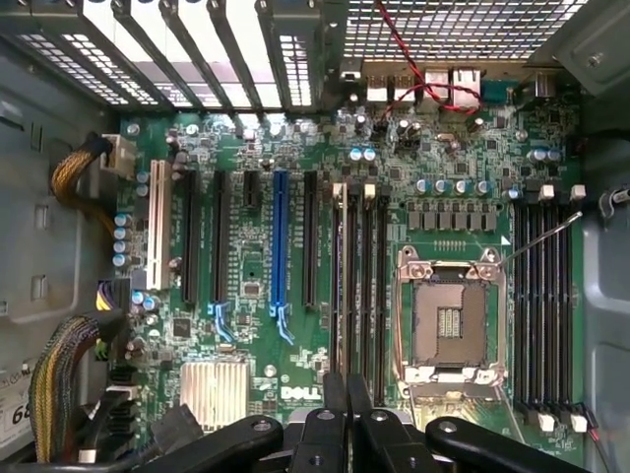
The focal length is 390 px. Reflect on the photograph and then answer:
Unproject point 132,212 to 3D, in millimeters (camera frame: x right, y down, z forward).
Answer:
(-127, -20, 269)

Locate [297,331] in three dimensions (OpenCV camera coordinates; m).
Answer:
(-0.011, 0.062, 0.265)

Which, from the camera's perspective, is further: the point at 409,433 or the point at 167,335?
the point at 167,335

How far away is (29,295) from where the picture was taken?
20.0cm

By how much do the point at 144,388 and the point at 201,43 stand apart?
22.2 centimetres

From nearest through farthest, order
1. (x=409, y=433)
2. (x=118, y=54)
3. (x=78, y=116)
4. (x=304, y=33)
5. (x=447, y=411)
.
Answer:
1. (x=409, y=433)
2. (x=304, y=33)
3. (x=118, y=54)
4. (x=78, y=116)
5. (x=447, y=411)

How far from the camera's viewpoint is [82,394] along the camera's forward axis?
0.25 meters

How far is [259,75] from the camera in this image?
0.721 feet

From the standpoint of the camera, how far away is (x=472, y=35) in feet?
0.68

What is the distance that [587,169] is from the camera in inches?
10.26

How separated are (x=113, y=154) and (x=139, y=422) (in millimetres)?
181

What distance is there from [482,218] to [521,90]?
3.58 inches

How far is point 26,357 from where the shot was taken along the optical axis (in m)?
0.20

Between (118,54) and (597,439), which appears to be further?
(597,439)

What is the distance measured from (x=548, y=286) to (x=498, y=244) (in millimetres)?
42

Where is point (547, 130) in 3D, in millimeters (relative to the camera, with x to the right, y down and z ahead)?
(162, -77, 266)

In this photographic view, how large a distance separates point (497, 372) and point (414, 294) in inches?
3.03

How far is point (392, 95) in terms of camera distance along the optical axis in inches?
10.30

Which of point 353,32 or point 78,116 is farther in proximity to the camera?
point 78,116

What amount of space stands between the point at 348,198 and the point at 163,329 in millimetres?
155

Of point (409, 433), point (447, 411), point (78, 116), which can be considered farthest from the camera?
point (447, 411)

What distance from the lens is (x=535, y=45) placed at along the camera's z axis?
21.6cm

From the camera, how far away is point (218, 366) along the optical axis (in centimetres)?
25.8
